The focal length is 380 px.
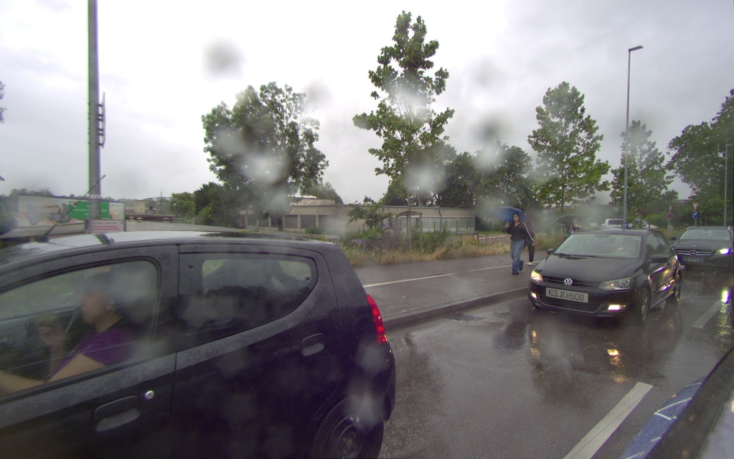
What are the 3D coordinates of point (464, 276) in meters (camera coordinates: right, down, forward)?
(2.50, 1.21, 9.29)

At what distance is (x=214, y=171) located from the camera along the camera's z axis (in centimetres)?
3488

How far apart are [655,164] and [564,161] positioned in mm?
12431

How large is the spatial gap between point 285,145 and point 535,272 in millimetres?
33023

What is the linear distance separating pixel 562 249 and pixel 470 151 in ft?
223

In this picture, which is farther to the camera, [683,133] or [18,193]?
[683,133]

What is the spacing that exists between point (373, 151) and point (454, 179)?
6171 centimetres

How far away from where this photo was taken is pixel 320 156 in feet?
129

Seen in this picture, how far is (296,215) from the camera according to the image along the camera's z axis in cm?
5653

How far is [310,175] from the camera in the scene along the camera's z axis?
135ft

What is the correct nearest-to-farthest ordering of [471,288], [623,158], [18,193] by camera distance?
[471,288]
[623,158]
[18,193]

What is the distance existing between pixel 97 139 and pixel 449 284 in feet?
23.9

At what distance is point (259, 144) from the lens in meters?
33.8

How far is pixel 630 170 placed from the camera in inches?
1126

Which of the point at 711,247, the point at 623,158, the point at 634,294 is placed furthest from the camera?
the point at 623,158

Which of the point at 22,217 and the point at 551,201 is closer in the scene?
the point at 551,201

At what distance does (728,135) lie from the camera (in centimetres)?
4512

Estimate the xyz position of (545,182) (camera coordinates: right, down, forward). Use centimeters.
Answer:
(989, -220, 2045)

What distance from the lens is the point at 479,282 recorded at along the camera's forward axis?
8587 millimetres

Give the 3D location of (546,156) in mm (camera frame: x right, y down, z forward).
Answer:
(10728, -3831, 22097)

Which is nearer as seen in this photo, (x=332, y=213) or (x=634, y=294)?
(x=634, y=294)

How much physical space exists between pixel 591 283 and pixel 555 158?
57.3 ft

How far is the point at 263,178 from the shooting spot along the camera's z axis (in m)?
33.8
